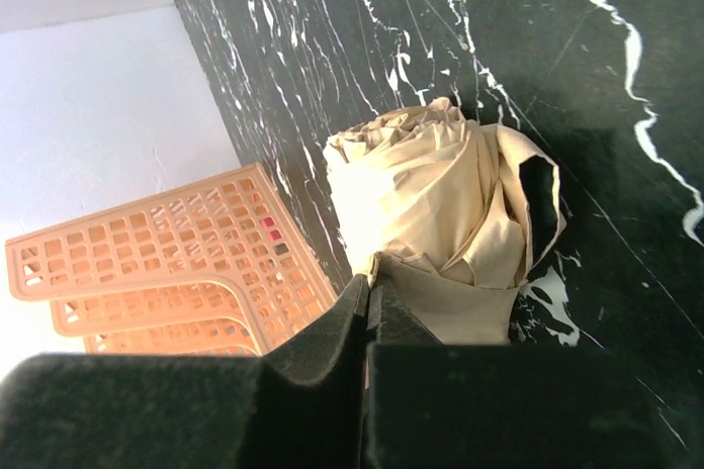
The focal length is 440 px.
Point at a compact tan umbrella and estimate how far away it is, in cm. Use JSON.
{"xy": [429, 200], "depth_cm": 12.9}
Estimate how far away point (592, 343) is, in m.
0.146
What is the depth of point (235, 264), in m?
0.460
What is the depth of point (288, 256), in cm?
47.4
